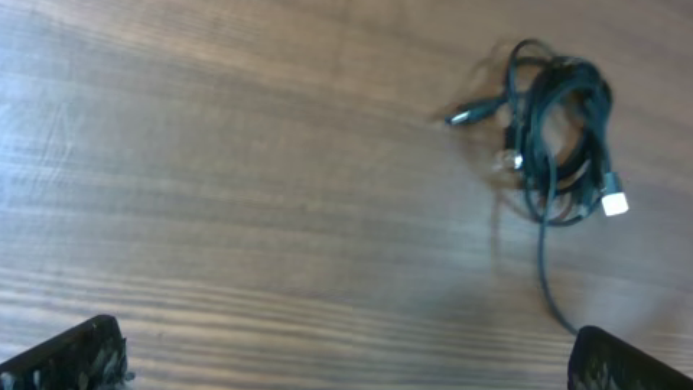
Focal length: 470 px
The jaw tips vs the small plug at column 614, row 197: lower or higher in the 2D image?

lower

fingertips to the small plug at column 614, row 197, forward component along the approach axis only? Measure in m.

0.231 metres

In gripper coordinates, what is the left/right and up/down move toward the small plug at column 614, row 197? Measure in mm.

192 millimetres right and 90 millimetres down

